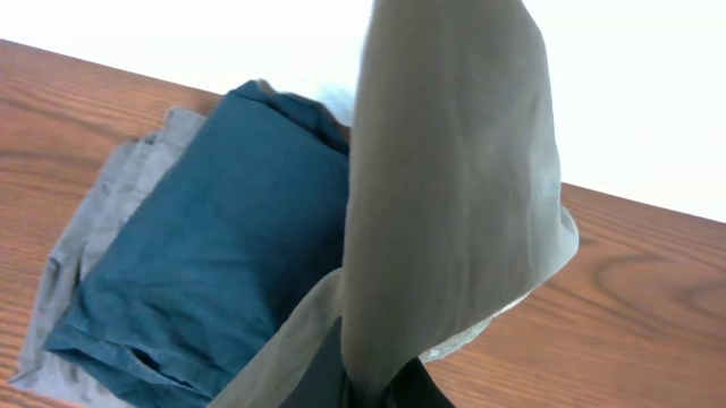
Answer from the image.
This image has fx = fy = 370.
1. Where along the depth axis is point column 573, row 30, counting from the camera? (Unit: cm) A rough figure will do. Number only.
25
2. Q: distance between point column 85, row 122 and point column 590, row 79? (Unit: cm) A rough figure will do. Number only.
51
3. What's the depth to point column 404, row 384? (Unit: cm) A rough figure will do. Number only.
6
4. What's the distance from my viewpoint to point column 342, row 28? (Unit: cm) A rough figure will do. Number only.
29
5. Say the depth of point column 85, row 122. (Unit: cm) A rough figure will do. Number only.
41
